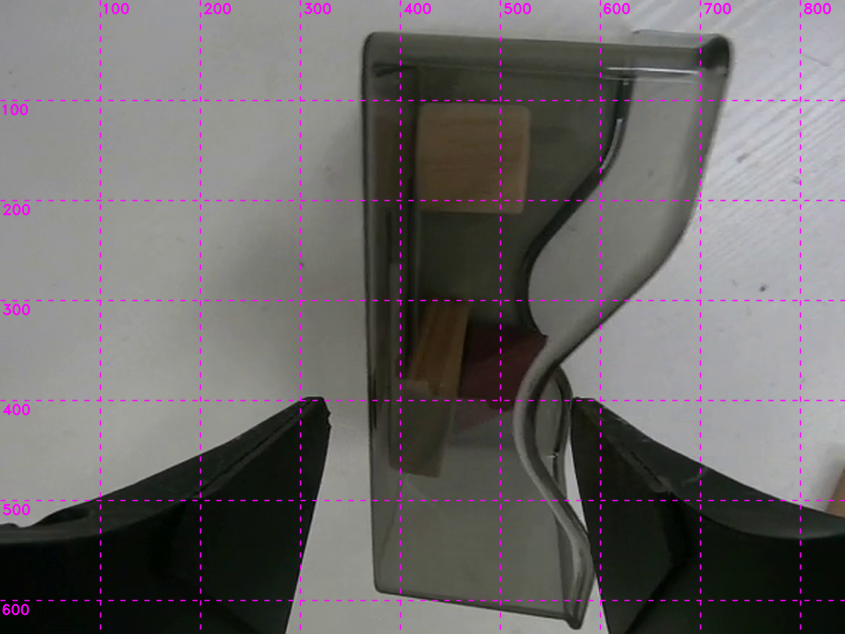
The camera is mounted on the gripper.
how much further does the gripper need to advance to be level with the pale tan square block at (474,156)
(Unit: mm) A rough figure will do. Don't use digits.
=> fifty-five millimetres
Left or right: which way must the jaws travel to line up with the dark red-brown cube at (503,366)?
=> right
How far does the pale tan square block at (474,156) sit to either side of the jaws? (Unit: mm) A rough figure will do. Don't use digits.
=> right: eight millimetres
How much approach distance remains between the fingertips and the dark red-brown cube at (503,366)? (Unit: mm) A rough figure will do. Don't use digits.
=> thirty-nine millimetres
